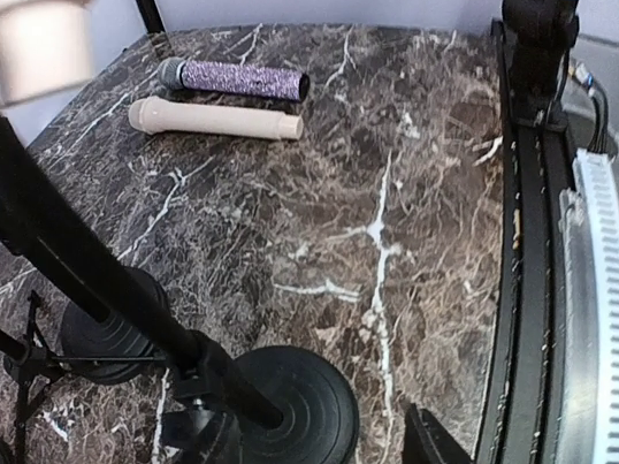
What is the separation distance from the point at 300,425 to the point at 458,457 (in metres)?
0.19

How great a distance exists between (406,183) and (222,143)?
0.712 ft

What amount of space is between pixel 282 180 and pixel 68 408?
29.8 cm

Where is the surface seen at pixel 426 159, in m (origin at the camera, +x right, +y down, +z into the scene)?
(0.118, -0.073, 0.384)

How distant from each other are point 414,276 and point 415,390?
0.09 m

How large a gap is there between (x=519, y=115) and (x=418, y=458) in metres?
0.42

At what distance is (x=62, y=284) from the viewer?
253 mm

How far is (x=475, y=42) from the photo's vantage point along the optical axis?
1.714ft

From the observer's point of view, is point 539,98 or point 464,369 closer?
point 464,369

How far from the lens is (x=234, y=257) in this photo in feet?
1.13

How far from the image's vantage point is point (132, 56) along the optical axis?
670 mm

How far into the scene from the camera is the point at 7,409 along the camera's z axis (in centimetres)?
27.4

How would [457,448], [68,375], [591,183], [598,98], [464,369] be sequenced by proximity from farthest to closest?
[598,98] > [591,183] > [68,375] > [464,369] > [457,448]

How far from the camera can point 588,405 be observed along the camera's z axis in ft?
0.71

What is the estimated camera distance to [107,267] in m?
0.10

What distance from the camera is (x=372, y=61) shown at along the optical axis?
20.24 inches

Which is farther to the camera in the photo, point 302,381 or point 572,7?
point 572,7

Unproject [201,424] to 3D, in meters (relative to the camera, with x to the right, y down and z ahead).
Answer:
(-0.036, 0.065, 0.119)

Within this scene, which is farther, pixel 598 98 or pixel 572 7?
pixel 598 98

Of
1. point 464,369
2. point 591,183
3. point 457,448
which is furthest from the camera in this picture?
point 591,183

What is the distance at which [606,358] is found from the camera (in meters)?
0.23

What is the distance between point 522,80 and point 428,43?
7.17 inches

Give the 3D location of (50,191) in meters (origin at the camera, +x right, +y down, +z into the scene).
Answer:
(-0.059, -0.009, 0.076)
